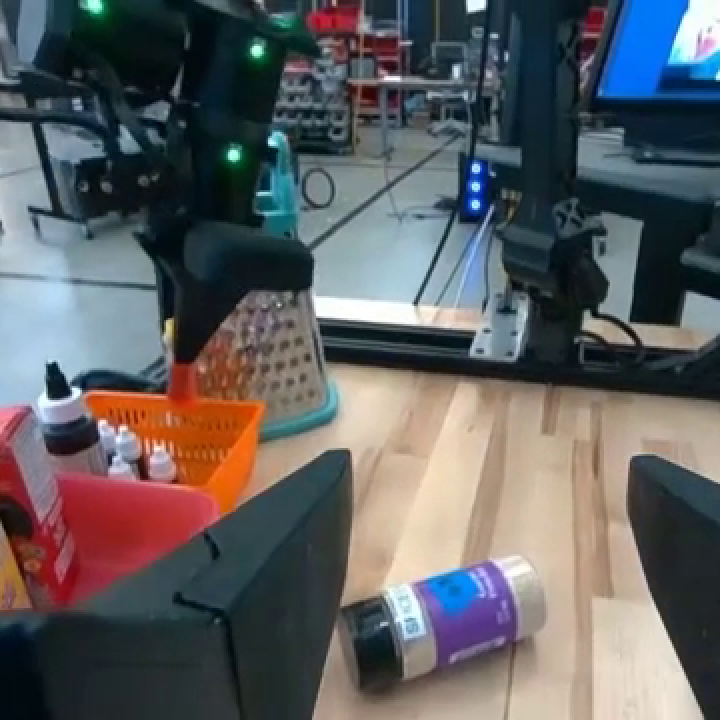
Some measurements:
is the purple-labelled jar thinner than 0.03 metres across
No.
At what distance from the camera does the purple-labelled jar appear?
Approx. 0.342 metres.
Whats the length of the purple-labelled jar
Approx. 0.109 metres.
